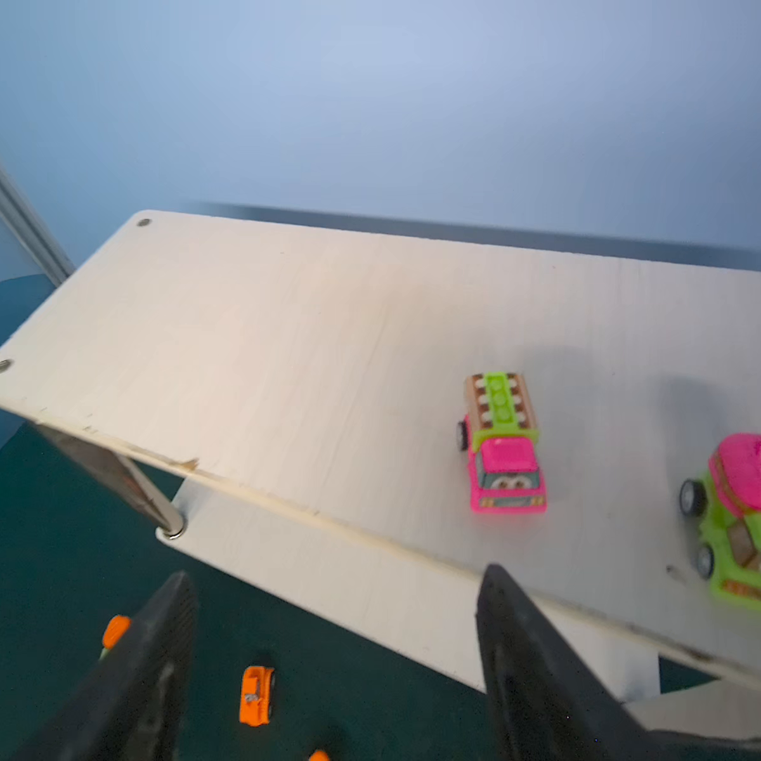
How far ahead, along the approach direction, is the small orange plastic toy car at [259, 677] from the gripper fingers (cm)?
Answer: 18.8
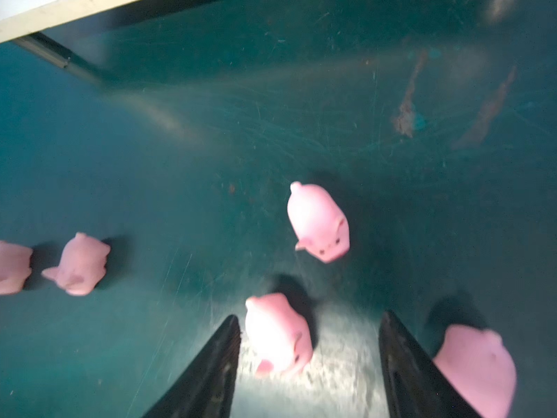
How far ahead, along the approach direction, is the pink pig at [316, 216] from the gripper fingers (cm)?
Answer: 5.6
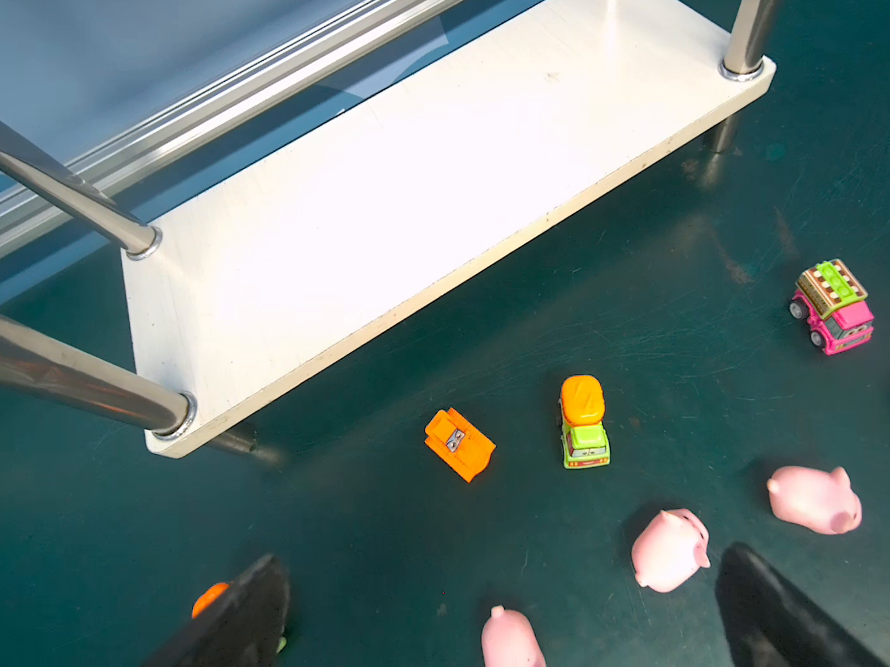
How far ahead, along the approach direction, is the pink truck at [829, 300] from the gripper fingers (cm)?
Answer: 18.3
